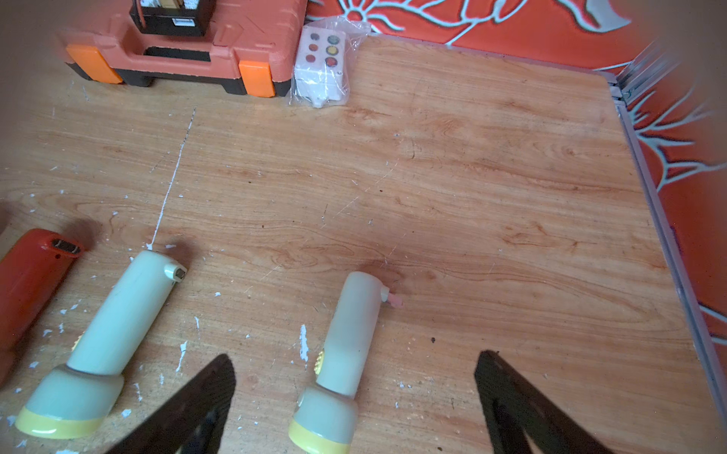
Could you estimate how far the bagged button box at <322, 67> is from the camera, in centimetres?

Somewhere near 30.9 cm.

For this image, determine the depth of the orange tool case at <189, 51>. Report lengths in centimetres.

Maybe 30.5 cm.

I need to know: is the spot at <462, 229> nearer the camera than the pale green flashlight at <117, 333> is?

Nope

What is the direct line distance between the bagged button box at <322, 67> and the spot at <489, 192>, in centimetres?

Roughly 24.6 cm.

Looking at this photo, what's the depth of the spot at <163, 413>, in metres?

Close to 0.068 m.

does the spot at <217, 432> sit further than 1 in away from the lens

Yep

